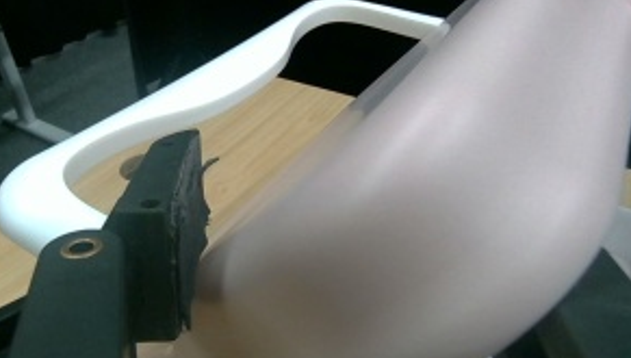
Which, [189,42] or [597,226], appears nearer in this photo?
[597,226]

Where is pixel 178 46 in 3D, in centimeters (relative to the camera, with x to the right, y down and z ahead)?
(-43.9, -42.3, 146.8)

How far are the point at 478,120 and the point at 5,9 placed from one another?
8.070 feet

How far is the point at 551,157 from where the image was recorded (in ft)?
0.226

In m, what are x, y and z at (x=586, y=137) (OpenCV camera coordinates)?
(0.040, -0.006, 0.074)

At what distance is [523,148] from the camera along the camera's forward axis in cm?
6.8

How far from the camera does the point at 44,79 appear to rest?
6.751 feet

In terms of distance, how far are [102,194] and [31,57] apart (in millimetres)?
2143

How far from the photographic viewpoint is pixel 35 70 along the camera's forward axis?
7.000 ft

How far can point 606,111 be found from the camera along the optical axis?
0.264 feet

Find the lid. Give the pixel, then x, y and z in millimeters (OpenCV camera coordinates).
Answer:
[475,192], at (21, 2, 64)

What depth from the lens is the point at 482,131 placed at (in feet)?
0.222

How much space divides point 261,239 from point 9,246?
41.4 cm

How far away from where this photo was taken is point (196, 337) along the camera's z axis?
8.7cm

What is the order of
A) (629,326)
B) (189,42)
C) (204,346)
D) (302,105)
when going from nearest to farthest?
(629,326) → (204,346) → (302,105) → (189,42)

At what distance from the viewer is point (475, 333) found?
0.064m

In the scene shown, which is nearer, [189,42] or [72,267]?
[72,267]

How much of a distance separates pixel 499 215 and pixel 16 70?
1926 mm
